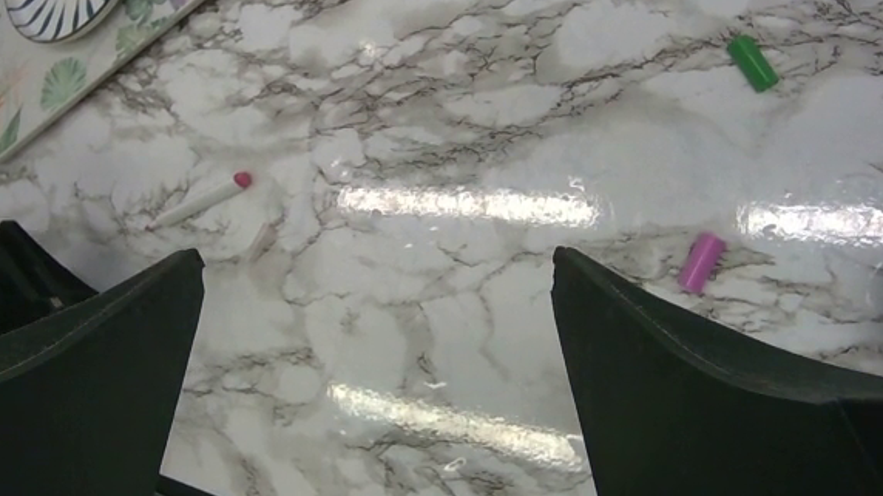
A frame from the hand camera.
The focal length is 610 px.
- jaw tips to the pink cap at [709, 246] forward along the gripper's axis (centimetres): 9.4
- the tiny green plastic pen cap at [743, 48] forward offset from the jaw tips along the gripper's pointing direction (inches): 7.1
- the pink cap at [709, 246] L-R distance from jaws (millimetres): right 168
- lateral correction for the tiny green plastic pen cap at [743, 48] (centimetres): right 19.1
